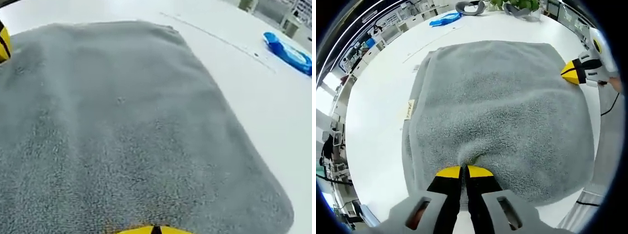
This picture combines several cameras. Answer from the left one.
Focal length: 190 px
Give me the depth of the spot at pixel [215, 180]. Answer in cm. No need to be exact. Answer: 14cm
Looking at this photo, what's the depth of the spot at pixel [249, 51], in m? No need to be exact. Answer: 0.36m
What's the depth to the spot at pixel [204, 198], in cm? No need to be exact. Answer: 13cm
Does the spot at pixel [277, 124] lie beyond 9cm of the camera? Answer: yes
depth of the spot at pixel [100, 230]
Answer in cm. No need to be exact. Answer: 10cm
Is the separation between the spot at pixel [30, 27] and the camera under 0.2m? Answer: no
